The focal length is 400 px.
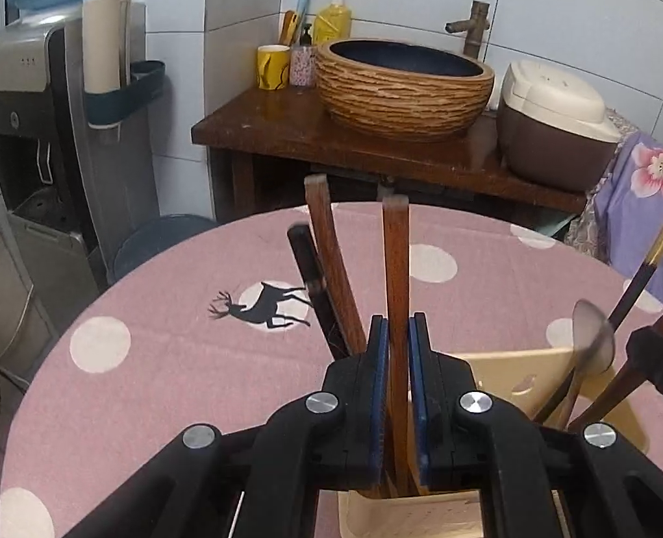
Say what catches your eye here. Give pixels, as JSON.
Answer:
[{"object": "cream plastic utensil holder", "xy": [416, 522]}, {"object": "brown wooden chopstick", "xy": [395, 257]}, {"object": "water dispenser", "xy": [47, 113]}]

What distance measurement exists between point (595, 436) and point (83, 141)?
82.9 centimetres

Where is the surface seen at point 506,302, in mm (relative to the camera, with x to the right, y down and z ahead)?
(198, 42, 424)

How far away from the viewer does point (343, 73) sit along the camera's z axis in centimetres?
66.7

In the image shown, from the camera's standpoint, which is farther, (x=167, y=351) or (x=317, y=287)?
(x=167, y=351)

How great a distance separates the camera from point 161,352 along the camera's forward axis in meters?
0.35

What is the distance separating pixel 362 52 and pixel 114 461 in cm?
92.7

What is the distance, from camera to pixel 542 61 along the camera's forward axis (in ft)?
2.88

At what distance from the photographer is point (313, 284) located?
14.3 cm

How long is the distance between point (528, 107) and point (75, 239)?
91.2 centimetres

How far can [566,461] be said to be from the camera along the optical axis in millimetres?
62

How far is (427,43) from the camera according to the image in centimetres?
93.3

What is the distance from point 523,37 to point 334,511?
3.674ft

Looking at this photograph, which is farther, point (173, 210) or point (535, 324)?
point (173, 210)

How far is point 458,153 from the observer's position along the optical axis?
0.72m

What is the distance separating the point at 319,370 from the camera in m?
0.35

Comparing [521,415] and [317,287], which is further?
[317,287]

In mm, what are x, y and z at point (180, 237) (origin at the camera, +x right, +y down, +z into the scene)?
(-359, -67, 897)
